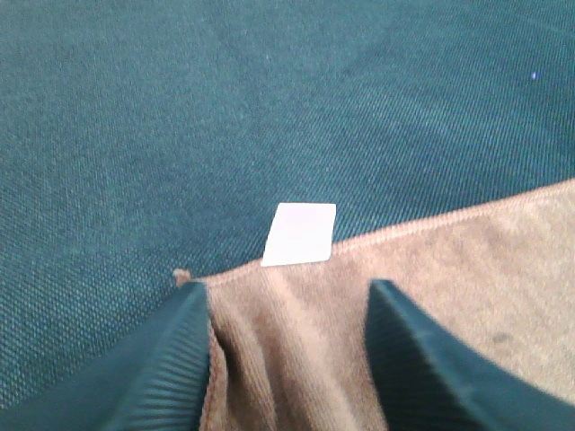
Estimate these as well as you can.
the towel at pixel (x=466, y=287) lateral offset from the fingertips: right by 7.9 centimeters
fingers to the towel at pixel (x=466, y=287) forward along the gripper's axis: 6.3 centimeters
